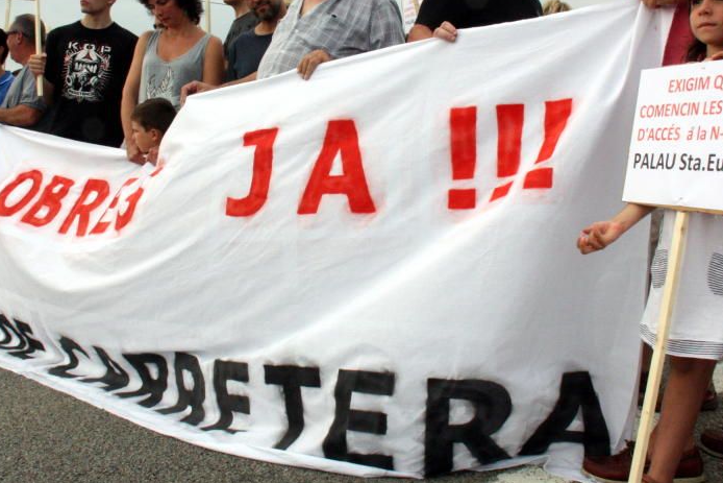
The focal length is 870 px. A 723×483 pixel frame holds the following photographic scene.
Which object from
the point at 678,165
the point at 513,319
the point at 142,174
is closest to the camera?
the point at 678,165

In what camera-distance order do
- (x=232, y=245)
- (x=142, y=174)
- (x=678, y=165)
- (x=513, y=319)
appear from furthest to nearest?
(x=142, y=174) > (x=232, y=245) > (x=513, y=319) > (x=678, y=165)

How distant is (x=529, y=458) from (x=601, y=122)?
1053 mm

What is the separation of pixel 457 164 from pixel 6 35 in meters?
4.96

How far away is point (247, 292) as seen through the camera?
3214 mm

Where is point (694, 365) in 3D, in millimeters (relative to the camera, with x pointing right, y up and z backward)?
(893, -331, -2384)

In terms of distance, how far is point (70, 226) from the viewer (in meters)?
4.17

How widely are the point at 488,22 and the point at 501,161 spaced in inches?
28.2

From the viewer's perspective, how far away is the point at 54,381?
3.68m

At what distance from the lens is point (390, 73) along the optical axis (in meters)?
3.08

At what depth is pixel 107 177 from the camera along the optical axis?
4270 mm

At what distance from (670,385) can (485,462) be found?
1.95ft

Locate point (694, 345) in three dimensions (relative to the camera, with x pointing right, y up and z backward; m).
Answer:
(0.87, -0.27, -2.32)

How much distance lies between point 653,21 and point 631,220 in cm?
85

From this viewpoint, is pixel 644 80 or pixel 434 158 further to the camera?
pixel 434 158

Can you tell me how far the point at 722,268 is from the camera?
2304 millimetres

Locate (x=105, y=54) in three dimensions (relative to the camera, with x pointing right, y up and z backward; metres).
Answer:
(-1.55, 1.13, -5.14)

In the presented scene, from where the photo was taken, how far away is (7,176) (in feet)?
15.8

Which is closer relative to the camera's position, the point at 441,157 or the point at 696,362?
the point at 696,362

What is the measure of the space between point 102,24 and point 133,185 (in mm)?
1744

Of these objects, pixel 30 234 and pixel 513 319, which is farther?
pixel 30 234

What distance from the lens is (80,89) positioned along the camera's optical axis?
5163 mm

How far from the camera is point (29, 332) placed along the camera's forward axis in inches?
163
